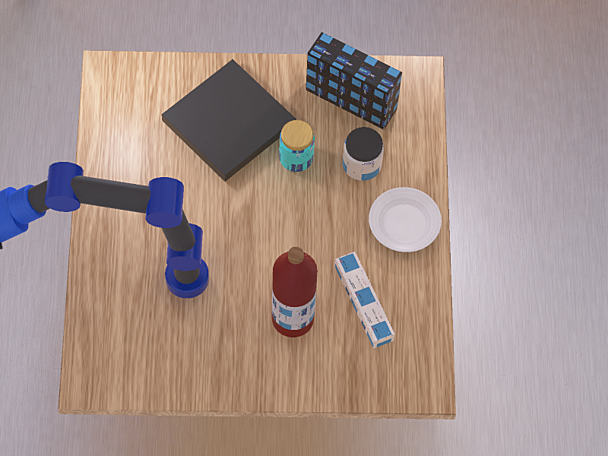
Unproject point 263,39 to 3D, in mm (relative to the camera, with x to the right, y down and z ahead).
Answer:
(-109, -505, 4761)

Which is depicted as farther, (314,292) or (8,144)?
(8,144)

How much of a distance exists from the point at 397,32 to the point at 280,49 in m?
0.319

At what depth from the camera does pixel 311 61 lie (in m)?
3.827

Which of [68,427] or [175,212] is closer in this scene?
[175,212]

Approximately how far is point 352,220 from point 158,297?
44.7 cm

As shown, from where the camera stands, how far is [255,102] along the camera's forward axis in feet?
12.771

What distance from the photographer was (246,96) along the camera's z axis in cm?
389.9

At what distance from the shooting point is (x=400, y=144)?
3890mm

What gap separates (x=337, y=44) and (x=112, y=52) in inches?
20.73

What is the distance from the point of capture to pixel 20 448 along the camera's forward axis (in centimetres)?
423.8

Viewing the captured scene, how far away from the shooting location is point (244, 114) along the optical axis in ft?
12.727

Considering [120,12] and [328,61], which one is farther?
[120,12]

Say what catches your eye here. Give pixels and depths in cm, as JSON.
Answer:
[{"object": "jar", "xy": [362, 153], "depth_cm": 376.6}]

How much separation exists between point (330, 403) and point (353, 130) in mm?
593

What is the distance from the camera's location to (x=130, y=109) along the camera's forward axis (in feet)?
12.836

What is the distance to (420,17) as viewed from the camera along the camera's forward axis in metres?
4.802

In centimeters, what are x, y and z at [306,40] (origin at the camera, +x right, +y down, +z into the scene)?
(0.7, -50.1, 476.2)
